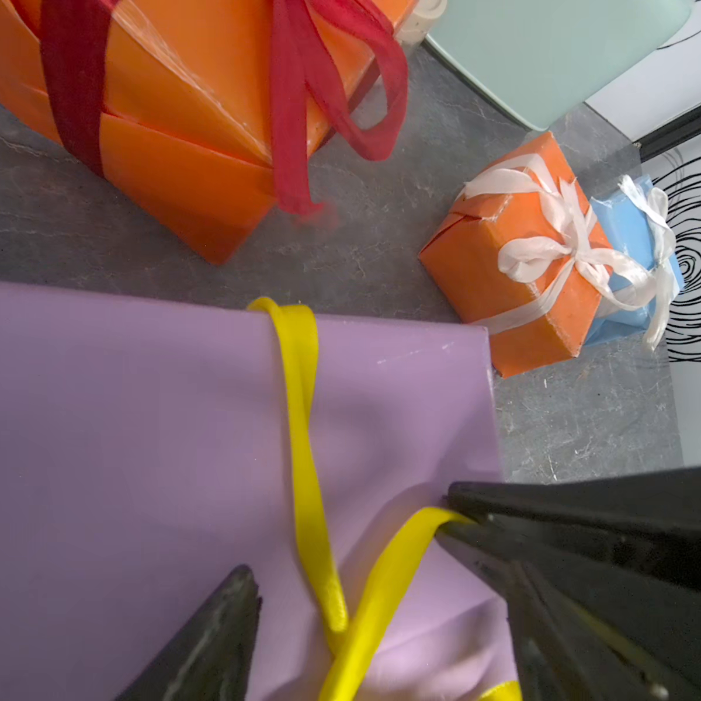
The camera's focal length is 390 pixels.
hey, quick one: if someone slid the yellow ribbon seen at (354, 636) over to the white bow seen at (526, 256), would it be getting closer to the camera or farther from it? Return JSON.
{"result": "farther"}

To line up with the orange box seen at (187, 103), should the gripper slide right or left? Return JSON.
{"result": "left"}

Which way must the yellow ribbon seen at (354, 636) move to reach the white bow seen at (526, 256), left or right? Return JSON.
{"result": "right"}

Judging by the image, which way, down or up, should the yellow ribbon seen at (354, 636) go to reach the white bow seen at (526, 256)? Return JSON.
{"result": "up"}

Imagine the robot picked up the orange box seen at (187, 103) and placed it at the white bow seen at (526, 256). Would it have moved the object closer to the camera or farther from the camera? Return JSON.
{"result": "farther"}

